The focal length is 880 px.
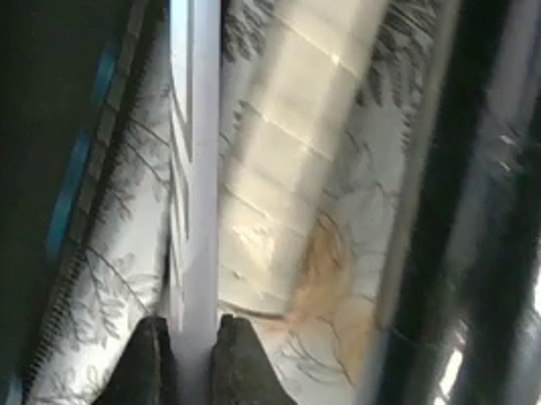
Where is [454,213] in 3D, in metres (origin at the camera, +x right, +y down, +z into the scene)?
(0.038, 0.003, 0.188)

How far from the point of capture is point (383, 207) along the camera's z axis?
0.786 ft

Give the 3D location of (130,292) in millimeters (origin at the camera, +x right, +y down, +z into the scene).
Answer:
(-41, 26, 251)

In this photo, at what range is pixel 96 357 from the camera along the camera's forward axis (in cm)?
25.5

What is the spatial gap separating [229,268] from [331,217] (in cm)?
3.6

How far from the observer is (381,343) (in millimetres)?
203

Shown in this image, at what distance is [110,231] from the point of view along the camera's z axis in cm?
24.9

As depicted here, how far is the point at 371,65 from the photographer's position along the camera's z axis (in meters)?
0.234

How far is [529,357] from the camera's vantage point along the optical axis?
17.8 centimetres

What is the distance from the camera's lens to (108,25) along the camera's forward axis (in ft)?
0.761

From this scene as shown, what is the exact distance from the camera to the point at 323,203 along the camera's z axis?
0.789 ft

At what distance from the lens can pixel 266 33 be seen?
0.773ft

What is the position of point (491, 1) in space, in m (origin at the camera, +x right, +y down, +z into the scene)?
(0.044, -0.041, 0.182)
